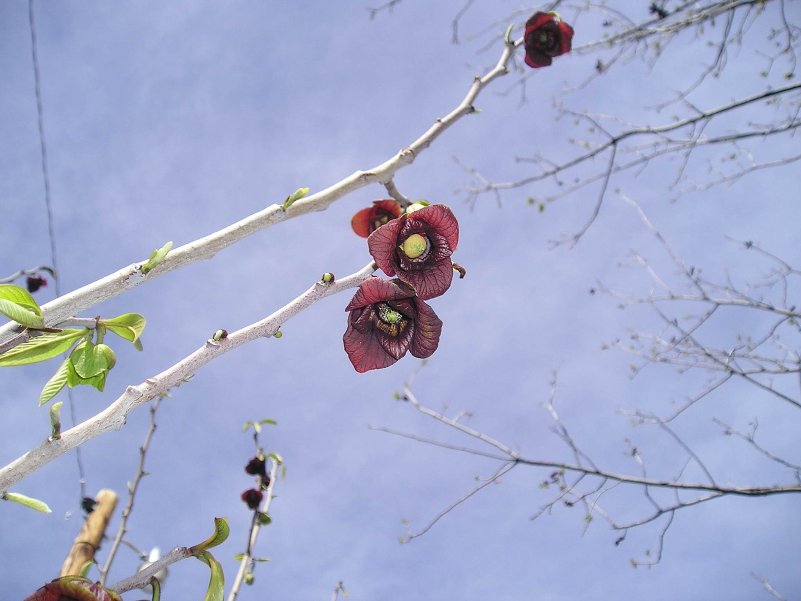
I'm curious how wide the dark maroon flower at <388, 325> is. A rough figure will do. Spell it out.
Four centimetres.
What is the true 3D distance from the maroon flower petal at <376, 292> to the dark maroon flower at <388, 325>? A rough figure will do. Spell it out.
Two centimetres.
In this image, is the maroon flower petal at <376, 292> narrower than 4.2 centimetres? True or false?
True.
